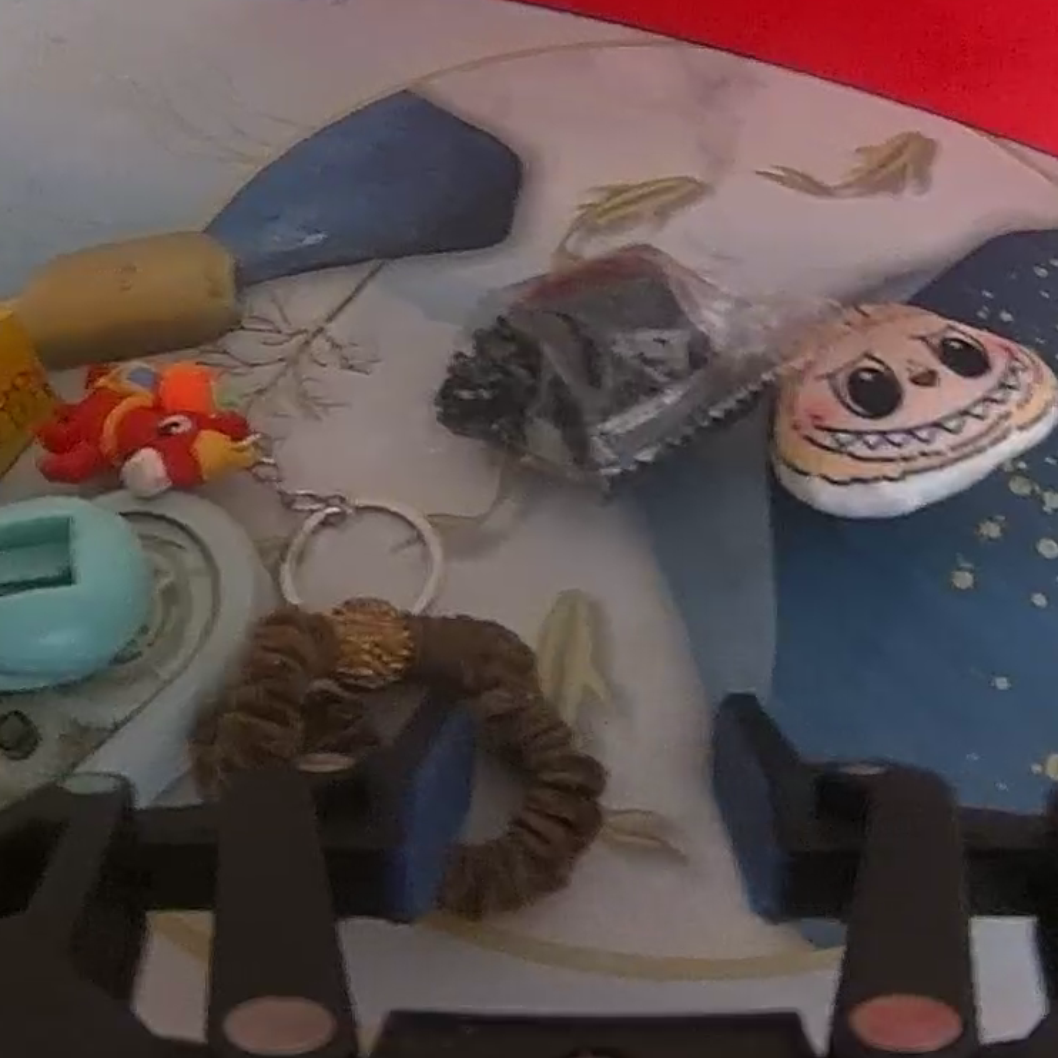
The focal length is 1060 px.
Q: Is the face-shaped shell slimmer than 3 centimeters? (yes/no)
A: No.
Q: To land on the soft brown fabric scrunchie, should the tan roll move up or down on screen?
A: down
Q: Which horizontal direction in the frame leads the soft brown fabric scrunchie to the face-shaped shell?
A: right
